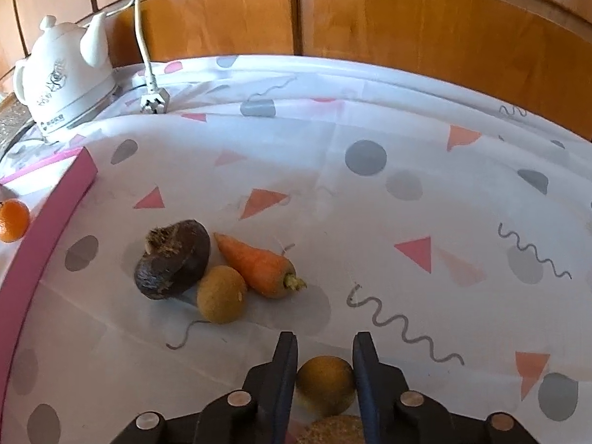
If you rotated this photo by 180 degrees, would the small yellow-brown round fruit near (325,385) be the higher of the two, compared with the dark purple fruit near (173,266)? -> yes
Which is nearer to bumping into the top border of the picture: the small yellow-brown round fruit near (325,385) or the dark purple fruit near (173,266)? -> the dark purple fruit
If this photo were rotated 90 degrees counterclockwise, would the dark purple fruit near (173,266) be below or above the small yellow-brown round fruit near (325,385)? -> below
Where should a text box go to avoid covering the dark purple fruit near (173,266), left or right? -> right
